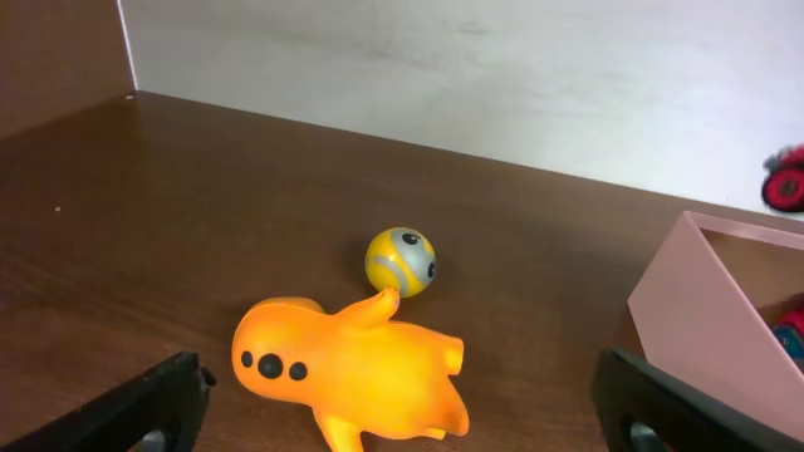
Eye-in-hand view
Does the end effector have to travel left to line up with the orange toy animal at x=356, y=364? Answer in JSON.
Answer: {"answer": true}
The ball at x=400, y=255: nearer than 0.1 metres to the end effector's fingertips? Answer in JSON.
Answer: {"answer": false}
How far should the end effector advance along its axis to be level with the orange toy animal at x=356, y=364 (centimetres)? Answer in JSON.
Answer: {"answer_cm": 9}
